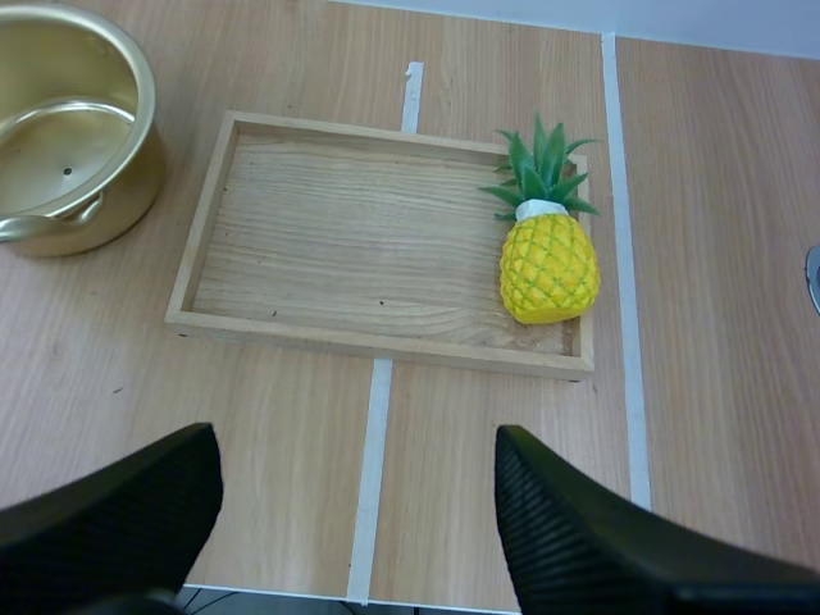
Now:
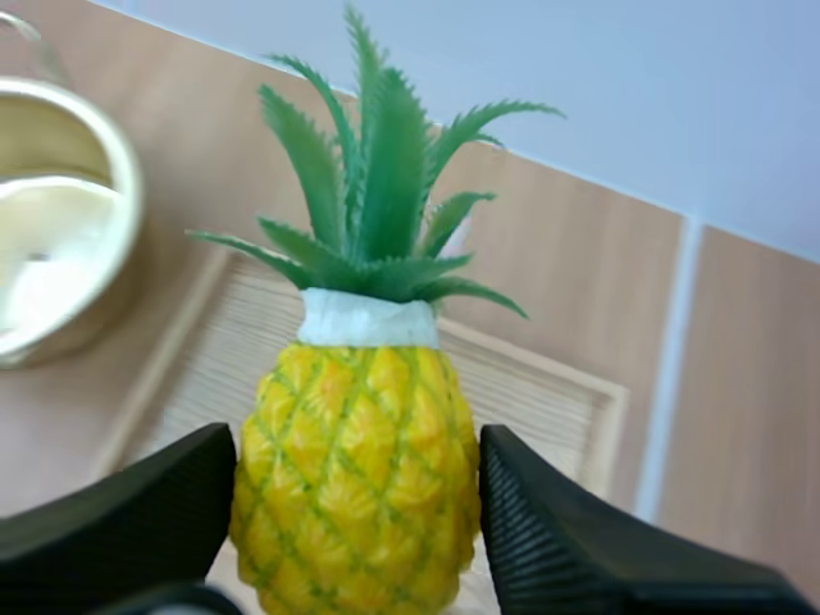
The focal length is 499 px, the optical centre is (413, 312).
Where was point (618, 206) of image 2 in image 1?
[543, 37]
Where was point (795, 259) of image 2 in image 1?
[695, 48]
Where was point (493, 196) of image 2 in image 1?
[439, 49]
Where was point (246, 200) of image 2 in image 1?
[233, 93]
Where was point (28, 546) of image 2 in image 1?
on the gripper
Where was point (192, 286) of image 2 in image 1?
[210, 161]
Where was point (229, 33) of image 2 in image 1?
out of view
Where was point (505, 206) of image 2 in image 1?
[451, 55]
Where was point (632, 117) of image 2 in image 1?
out of view
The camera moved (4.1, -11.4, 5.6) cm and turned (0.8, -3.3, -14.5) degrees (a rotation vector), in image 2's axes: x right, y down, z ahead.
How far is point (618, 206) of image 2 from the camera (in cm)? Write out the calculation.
In image 1: (543, 37)
Lens distortion: small
Corrected for the turn = (543, 37) rotated by (-0.8, 3.3, 14.5) degrees = (638, 86)
Disparity in y = 86 - 206 = -120 px
Pixels from centre = 86 - 312 = -226 px
Depth = (focal length * move down - pixels from centre * move ahead) / disparity = (499 * (-11.4) - (-226) * 5.6) / (-120) = (-5688.6 - (-1265.6)) / (-120) = -4423 / (-120) = 36.9 cm
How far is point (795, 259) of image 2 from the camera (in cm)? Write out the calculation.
In image 1: (695, 48)
Lens distortion: small
Corrected for the turn = (695, 48) rotated by (-0.8, 3.3, 14.5) degrees = (791, 132)
Disparity in y = 132 - 259 = -127 px
Pixels from centre = 132 - 312 = -180 px
Depth = (focal length * move down - pixels from centre * move ahead) / disparity = (499 * (-11.4) - (-180) * 5.6) / (-127) = (-5688.6 - (-1008)) / (-127) = -4680.6 / (-127) = 36.9 cm
